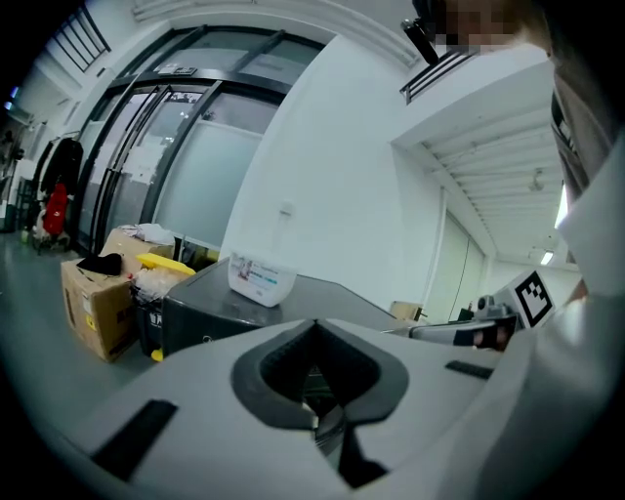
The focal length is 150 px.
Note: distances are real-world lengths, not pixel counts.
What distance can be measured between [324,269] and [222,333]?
102.9 centimetres

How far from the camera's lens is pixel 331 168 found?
3.769 ft

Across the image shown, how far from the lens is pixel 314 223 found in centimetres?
114.1

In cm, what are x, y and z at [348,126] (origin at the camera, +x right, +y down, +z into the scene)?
(33.1, -118.0, 116.3)

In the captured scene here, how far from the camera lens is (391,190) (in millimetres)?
1352

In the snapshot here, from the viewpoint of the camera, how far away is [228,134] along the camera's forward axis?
3.857ft

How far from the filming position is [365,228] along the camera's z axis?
4.203 feet

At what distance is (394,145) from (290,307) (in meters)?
1.91

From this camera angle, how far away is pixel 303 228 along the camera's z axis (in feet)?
3.66

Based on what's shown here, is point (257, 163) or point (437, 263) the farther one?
point (437, 263)

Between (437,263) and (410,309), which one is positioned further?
(437,263)

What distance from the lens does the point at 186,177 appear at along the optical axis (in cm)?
109.5

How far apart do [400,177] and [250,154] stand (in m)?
1.60

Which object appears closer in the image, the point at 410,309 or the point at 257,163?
the point at 257,163

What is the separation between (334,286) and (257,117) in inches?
73.54

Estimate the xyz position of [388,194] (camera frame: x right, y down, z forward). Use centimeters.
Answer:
(74.7, -54.0, 134.1)

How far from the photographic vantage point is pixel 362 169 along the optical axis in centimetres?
123.6

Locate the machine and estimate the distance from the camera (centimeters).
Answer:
(210, 306), 20.6 centimeters
